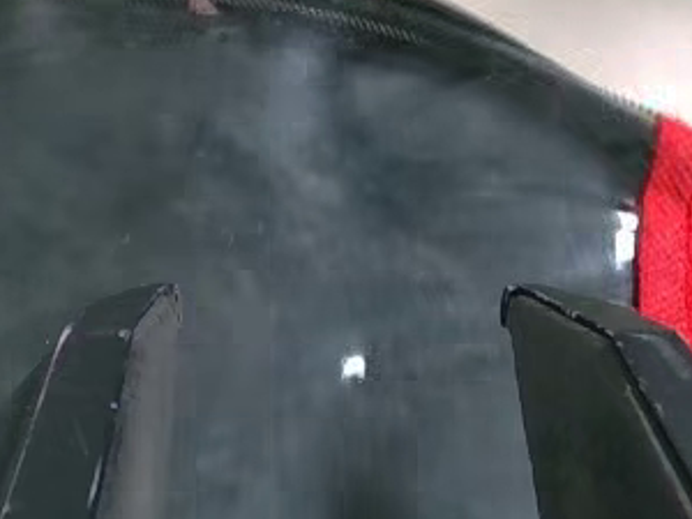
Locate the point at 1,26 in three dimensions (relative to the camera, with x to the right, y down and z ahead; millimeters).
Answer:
(-70, -47, 178)

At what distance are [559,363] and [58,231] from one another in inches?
3.85

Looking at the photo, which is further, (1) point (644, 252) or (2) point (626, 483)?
(1) point (644, 252)

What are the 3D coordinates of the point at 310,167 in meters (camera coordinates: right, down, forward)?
(-0.007, -0.017, 0.171)

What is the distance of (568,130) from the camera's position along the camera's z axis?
0.169 meters

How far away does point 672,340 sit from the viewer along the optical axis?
0.083 meters

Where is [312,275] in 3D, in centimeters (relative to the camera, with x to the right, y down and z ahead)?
(-0.6, 0.3, 16.0)

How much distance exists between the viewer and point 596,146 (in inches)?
6.63

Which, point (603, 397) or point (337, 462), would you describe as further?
point (337, 462)

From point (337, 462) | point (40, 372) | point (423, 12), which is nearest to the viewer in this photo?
point (40, 372)

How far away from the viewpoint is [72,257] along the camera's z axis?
0.507 feet

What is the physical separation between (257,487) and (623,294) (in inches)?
2.71

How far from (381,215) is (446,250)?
14 mm

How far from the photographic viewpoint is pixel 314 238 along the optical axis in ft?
0.539

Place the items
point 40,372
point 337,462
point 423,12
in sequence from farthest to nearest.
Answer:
1. point 423,12
2. point 337,462
3. point 40,372

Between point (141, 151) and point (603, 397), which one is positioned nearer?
point (603, 397)

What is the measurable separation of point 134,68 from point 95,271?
0.153 ft

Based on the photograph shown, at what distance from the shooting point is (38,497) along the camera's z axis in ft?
0.205

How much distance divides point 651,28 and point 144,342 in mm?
177

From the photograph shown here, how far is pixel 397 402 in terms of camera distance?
0.463 feet

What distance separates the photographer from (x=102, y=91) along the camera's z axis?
17.4 centimetres

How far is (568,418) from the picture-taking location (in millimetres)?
88

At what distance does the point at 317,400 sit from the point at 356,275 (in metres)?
0.026
